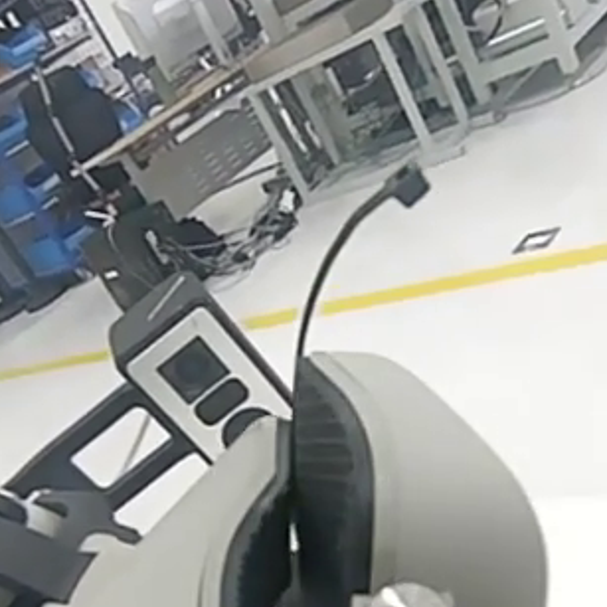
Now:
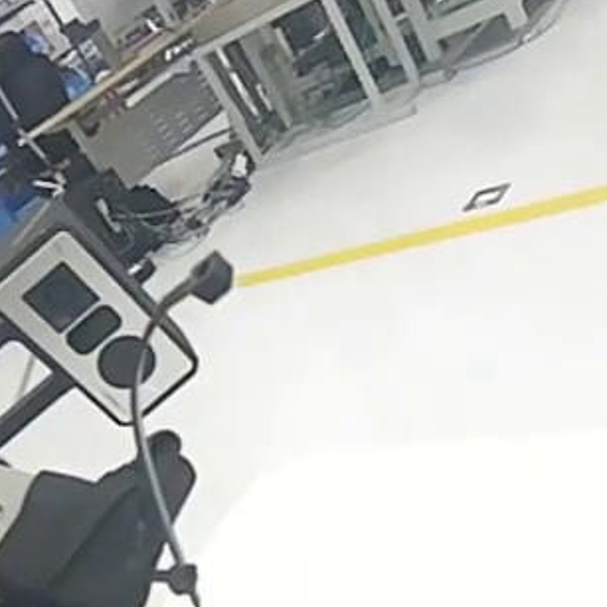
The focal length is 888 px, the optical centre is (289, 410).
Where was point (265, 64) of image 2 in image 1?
[315, 102]
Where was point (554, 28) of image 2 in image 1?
[606, 73]
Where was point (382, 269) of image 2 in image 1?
[429, 309]
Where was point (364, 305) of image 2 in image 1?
[411, 344]
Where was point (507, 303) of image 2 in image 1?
[556, 348]
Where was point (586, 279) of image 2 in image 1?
out of view
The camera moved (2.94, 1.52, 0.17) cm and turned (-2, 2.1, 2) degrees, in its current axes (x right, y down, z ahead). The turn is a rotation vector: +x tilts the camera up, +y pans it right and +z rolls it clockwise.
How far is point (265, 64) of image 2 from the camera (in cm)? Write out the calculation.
Match in image 1: (315, 102)
Lens distortion: small
Without the rotation = (315, 102) rotated by (2, -2.1, -2) degrees = (271, 67)
Parallax in x = 271 − 265 = 6 px, too small to triangulate
Estimated depth ≈ 406.9 cm
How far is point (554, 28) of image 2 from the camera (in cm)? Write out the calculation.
Match in image 1: (606, 73)
Lens distortion: small
Without the rotation = (606, 73) rotated by (2, -2.1, -2) degrees = (562, 31)
Parallax in x = 562 − 554 = 8 px, too small to triangulate
Estimated depth ≈ 356.1 cm
